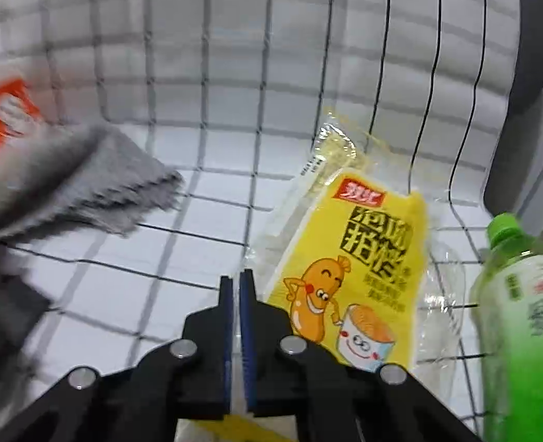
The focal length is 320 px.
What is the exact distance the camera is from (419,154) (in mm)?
252

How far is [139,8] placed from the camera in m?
0.182

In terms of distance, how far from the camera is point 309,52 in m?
0.213

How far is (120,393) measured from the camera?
0.062 metres

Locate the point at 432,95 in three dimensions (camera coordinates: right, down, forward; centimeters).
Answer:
(13.3, -9.9, 22.1)

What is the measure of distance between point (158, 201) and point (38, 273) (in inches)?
3.91

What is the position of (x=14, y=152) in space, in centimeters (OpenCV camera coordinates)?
(-16.5, -4.4, 15.4)

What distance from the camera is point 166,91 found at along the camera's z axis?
230mm

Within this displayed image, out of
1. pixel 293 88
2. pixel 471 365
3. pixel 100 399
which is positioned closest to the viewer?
pixel 100 399

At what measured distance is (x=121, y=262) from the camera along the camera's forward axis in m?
0.178

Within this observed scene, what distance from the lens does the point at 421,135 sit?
24.2cm

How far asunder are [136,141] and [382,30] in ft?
0.726

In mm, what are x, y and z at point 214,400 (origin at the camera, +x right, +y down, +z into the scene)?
(-12, 41, 64)

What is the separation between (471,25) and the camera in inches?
7.23

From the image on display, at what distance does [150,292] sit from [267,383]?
0.121 meters

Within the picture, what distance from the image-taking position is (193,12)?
191 millimetres

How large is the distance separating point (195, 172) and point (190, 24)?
0.117 m

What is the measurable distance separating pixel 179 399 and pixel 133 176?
0.610 ft

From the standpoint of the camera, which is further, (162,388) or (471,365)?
(471,365)

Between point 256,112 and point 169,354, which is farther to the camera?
point 256,112

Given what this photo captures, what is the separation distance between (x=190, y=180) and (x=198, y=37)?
11.1cm

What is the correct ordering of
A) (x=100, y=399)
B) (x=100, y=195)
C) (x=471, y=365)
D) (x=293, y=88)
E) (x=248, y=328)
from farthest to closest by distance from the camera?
(x=293, y=88) → (x=100, y=195) → (x=471, y=365) → (x=248, y=328) → (x=100, y=399)

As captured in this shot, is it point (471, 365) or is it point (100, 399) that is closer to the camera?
point (100, 399)
